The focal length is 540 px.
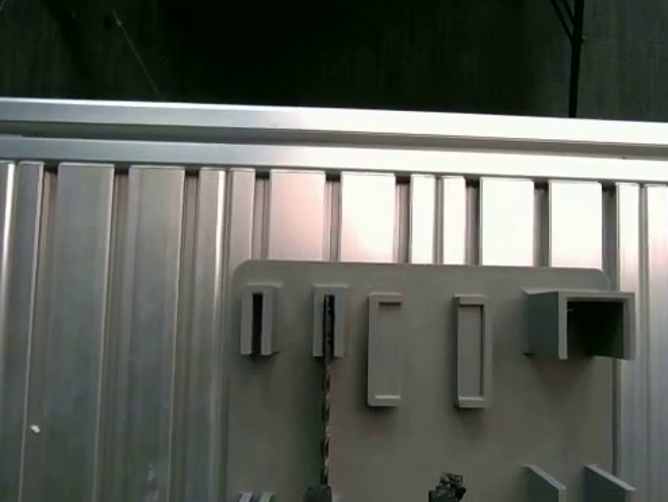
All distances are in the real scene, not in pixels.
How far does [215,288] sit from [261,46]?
962 mm

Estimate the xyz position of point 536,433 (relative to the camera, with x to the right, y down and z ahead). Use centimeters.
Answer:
(10.9, 9.9, 28.3)

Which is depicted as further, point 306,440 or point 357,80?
point 357,80

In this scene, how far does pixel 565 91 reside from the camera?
1.138 meters

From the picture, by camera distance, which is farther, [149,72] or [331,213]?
[149,72]

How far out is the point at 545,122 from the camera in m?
0.308

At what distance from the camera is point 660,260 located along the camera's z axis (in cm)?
30.1

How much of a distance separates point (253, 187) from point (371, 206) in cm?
6.6

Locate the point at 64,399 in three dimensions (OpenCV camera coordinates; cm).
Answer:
(-14.6, 8.1, 28.6)

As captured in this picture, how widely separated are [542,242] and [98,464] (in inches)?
10.82

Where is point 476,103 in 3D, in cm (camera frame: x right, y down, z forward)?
(30.0, -30.9, 113.5)

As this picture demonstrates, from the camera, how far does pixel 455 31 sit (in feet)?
3.788

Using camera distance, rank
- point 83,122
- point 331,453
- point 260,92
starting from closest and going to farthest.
point 331,453 < point 83,122 < point 260,92

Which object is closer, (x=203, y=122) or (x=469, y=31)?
(x=203, y=122)

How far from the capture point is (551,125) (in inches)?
12.10

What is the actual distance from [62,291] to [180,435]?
0.101 metres

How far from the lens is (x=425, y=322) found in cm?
28.7

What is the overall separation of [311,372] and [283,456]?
4.7 centimetres

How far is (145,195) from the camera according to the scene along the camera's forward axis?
29.9 centimetres

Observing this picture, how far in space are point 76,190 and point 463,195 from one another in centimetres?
21.6

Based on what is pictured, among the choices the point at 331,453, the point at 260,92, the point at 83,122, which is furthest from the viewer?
the point at 260,92

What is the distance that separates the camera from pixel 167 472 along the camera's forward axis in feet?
0.930

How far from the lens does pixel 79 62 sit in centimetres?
113.8
